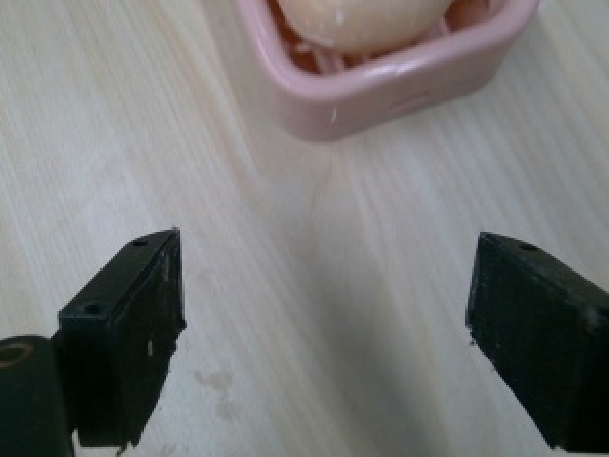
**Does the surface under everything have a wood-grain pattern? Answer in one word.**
Yes

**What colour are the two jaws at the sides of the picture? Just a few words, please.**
Black

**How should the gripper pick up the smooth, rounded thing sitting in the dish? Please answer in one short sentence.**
Grip it gently by its sides, since its smooth surface could slip.

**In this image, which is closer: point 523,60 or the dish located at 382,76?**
the dish located at 382,76

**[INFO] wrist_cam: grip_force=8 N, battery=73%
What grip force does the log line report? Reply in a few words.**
8 N

